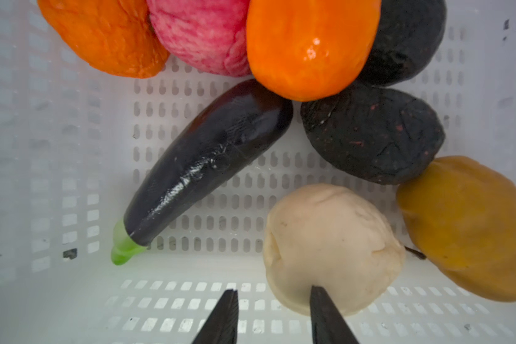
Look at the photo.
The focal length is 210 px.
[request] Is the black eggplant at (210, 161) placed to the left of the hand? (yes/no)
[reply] yes
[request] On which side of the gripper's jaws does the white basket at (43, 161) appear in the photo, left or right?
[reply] left
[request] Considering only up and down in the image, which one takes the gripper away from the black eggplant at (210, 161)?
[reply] down
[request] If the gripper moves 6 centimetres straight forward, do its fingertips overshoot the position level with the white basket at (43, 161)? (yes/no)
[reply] yes
